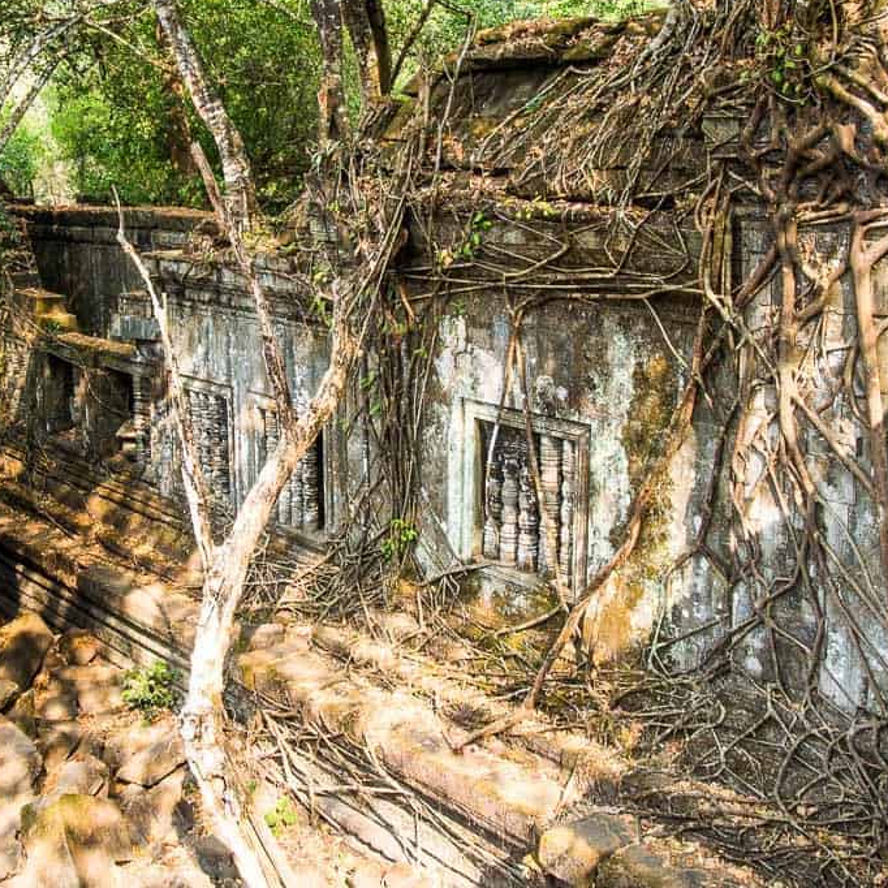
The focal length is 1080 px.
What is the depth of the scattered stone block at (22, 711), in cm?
706.1
